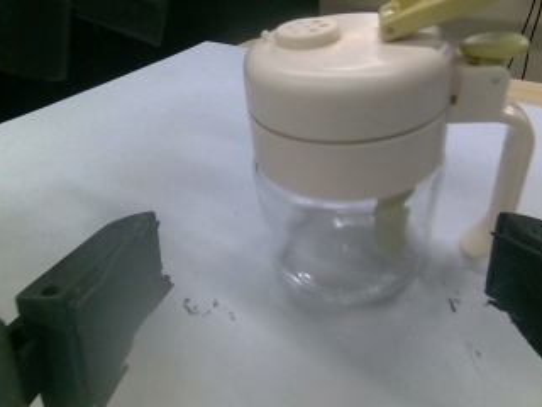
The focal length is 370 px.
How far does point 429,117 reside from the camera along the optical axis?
12.2cm

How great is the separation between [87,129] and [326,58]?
0.333 m

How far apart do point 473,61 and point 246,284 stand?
14.6 centimetres

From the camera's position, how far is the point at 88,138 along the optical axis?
14.32 inches

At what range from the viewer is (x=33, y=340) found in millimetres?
60

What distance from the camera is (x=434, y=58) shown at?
0.116 meters

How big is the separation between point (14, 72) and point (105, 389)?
87 millimetres

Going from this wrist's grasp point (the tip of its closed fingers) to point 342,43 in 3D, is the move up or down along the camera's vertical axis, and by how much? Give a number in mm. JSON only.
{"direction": "up", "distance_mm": 63}

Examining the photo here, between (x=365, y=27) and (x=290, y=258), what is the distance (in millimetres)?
120

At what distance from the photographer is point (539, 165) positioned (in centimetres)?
24.1

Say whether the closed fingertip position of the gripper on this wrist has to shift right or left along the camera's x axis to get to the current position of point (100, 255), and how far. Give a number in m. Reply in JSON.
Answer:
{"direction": "left", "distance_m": 0.046}

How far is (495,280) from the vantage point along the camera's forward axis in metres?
0.082

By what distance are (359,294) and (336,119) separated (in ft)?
0.335

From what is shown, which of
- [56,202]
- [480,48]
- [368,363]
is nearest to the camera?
[480,48]

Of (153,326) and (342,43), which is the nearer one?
(342,43)

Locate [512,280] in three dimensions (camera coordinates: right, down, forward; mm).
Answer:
(53, 17, 77)

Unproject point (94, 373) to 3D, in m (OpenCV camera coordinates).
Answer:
(-0.030, 0.029, 0.064)

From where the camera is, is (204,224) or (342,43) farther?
(204,224)

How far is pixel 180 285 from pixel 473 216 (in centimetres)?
17.4

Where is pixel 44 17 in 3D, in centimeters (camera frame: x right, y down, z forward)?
(-6.0, -4.9, 10.0)

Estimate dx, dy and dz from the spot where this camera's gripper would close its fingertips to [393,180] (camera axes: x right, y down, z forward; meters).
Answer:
(0.029, -0.015, 0.017)

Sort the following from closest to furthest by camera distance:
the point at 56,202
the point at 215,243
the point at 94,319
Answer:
the point at 94,319 → the point at 215,243 → the point at 56,202

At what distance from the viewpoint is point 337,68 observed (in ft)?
0.370

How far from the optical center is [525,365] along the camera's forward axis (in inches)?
5.70

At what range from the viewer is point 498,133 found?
276 millimetres

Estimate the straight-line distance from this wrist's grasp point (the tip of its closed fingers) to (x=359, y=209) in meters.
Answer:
0.041

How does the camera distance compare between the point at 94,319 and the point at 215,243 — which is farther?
the point at 215,243
